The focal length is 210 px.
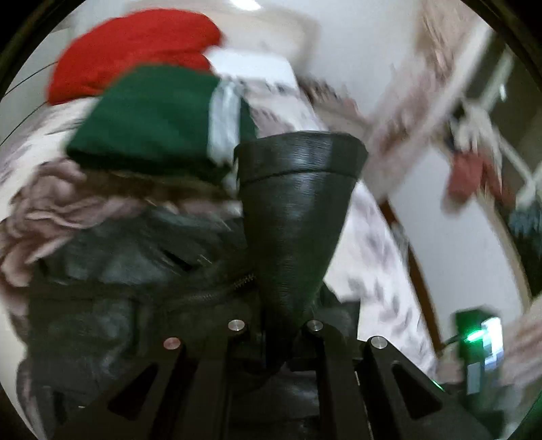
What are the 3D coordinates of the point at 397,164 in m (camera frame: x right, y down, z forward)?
(0.857, -0.444, 1.172)

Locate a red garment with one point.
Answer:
[129, 51]

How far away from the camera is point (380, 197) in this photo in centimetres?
131.2

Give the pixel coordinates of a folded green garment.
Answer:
(152,115)

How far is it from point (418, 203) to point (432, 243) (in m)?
0.287

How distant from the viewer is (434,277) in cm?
98.1

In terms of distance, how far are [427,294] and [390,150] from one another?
102.2cm

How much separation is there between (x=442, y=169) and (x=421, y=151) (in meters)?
0.196

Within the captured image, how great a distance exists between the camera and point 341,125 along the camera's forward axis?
1.197 m

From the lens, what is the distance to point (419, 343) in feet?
1.255

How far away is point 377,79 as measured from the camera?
1178 millimetres

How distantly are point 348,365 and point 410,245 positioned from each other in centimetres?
147.8

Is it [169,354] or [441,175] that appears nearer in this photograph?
[169,354]

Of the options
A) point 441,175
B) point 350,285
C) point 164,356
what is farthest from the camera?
point 441,175

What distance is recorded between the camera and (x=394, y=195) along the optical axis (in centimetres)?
132.8

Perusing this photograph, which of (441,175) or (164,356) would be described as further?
(441,175)

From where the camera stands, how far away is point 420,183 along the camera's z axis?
43.60 inches

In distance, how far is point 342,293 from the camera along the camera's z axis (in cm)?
40.9

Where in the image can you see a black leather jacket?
(136, 271)

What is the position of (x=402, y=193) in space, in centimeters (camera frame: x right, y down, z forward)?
(94.5, -26.3, 126.4)
